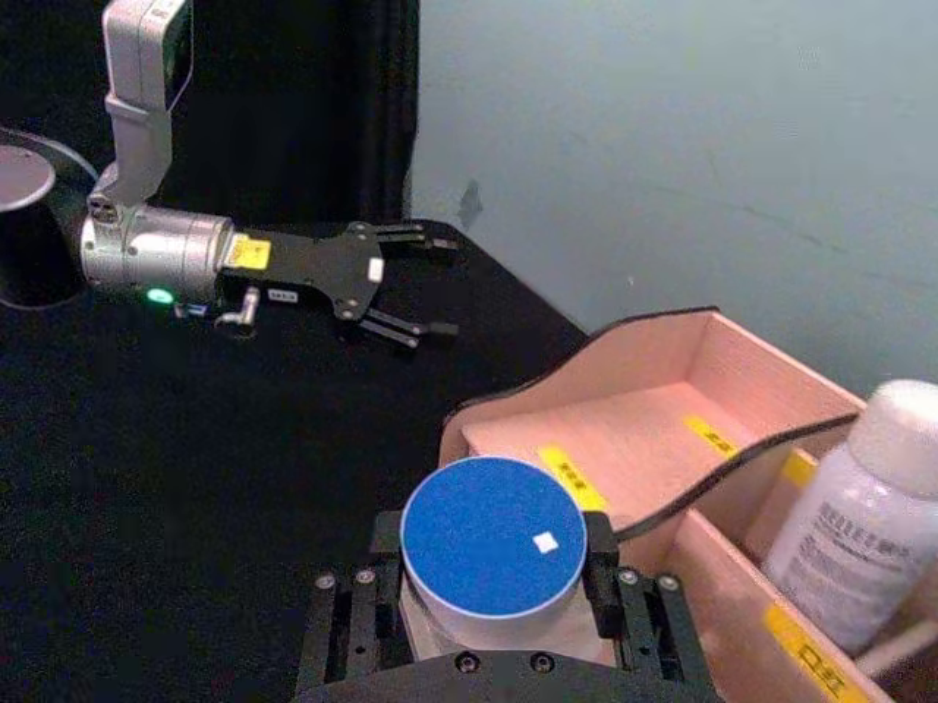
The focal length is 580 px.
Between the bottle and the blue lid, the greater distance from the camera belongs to the bottle.
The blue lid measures five centimetres across.
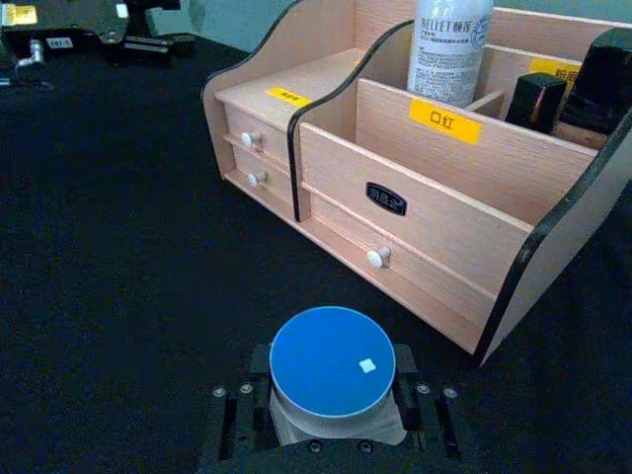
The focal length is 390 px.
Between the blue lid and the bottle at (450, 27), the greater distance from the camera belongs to the bottle.
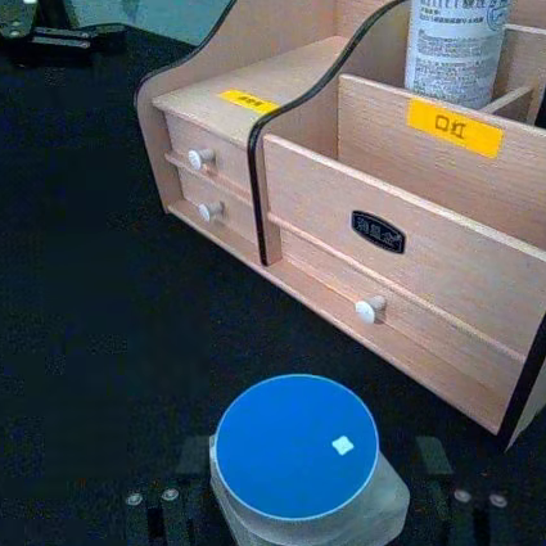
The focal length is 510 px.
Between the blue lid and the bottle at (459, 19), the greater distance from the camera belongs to the bottle.
